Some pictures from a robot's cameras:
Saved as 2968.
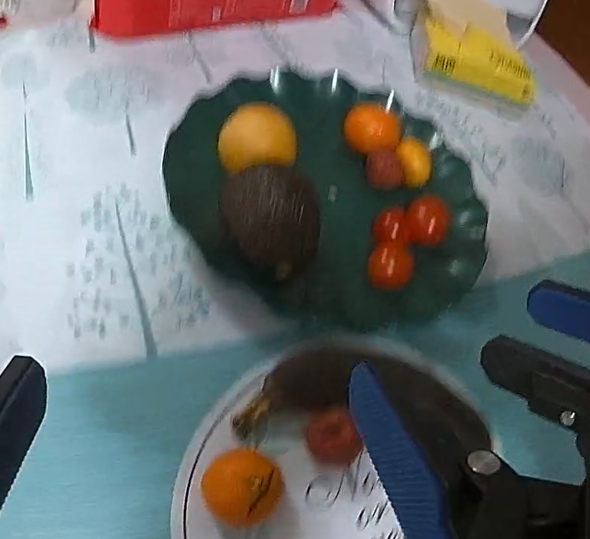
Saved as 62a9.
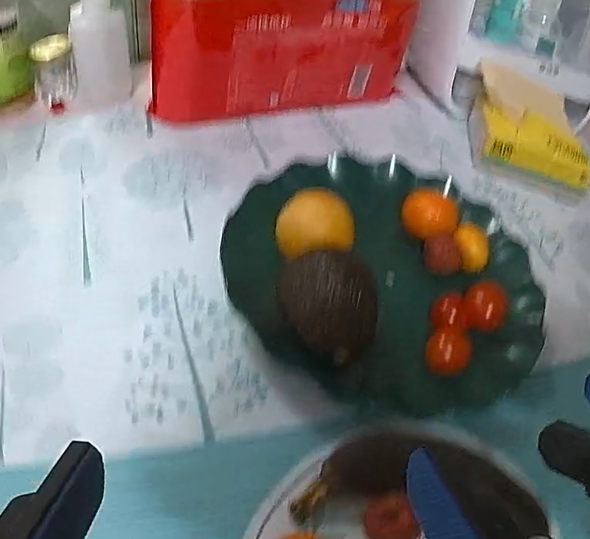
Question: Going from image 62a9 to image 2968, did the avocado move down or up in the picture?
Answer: Up

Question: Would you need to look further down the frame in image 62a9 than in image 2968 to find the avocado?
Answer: Yes

